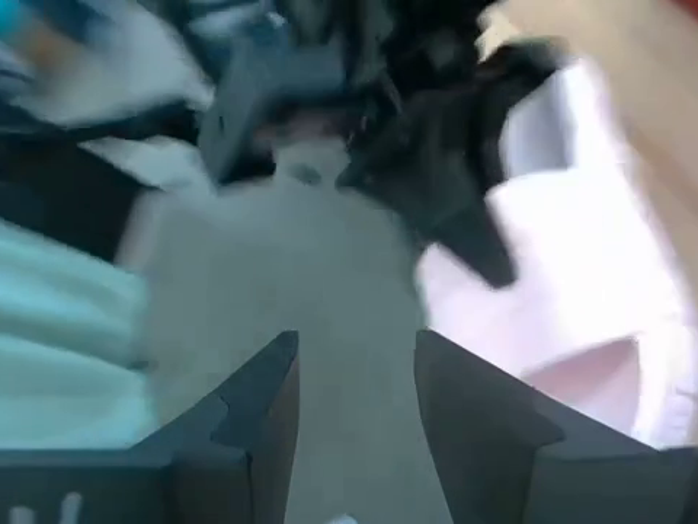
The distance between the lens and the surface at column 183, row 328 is 78.3 inches.
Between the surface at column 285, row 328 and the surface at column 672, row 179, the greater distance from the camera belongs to the surface at column 285, row 328.
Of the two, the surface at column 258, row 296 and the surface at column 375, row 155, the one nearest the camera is the surface at column 375, row 155.
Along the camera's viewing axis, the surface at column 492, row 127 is 8.7 inches out.
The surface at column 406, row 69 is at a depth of 7.6 inches.
